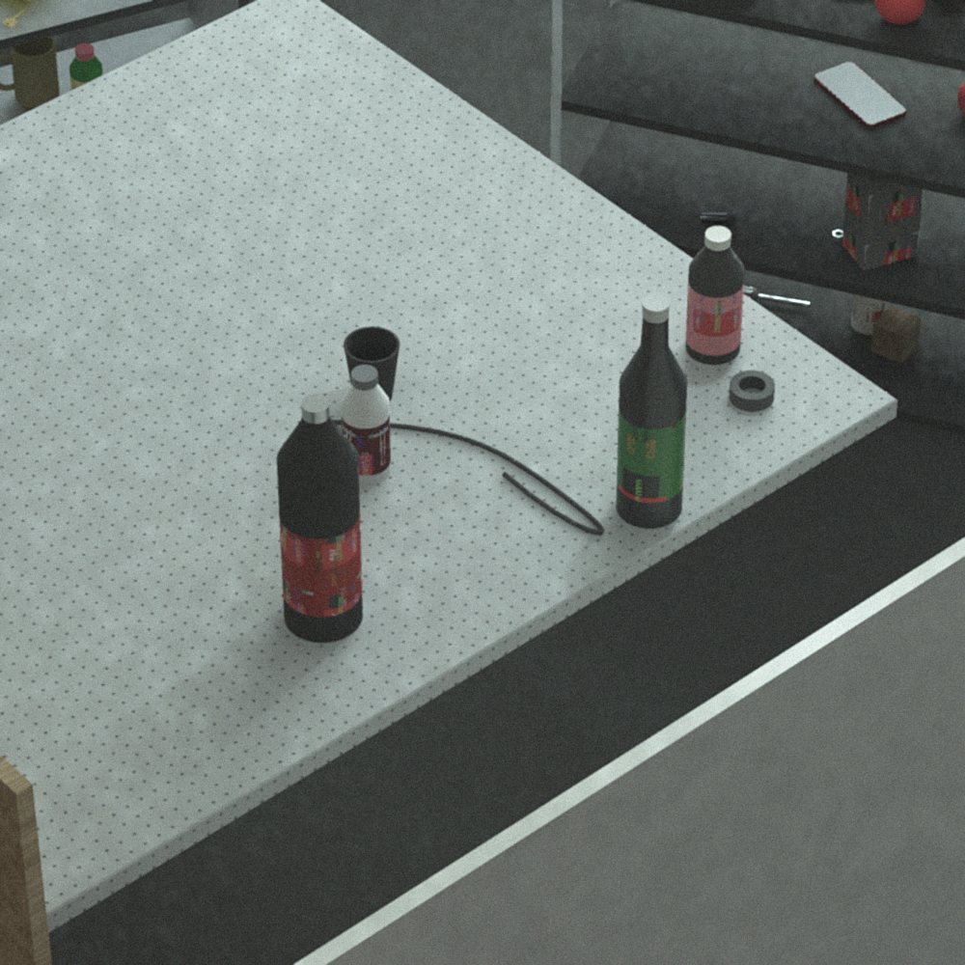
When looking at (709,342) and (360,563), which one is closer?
(360,563)

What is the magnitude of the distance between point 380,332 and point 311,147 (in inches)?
18.54

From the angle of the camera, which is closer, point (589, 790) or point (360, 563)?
point (589, 790)

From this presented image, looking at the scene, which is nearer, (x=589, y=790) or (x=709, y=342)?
(x=589, y=790)

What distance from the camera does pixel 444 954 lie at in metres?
4.02

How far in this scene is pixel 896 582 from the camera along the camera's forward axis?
4.28 meters

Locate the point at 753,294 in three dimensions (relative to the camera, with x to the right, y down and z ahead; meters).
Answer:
(0.403, -0.279, 6.076)

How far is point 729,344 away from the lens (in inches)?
190.26

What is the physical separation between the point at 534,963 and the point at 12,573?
0.82 m

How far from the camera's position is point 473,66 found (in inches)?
258.50

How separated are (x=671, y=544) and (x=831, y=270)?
126.8 cm

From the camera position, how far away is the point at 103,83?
17.284 feet

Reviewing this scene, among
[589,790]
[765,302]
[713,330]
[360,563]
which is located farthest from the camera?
[765,302]

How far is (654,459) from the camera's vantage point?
456.3 centimetres

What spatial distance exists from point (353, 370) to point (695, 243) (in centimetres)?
133.9

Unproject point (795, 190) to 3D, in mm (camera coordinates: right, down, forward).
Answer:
(457, -426, 5950)

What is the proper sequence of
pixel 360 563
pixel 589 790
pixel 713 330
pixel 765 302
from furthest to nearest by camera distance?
pixel 765 302 > pixel 713 330 > pixel 360 563 > pixel 589 790

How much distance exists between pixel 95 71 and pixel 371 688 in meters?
2.18

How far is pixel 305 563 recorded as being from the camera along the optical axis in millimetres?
4418

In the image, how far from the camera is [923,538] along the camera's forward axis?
18.795 ft

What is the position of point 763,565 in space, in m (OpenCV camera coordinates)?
(0.392, 0.116, 5.688)

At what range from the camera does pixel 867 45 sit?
5.51m

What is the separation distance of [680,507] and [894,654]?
0.42m
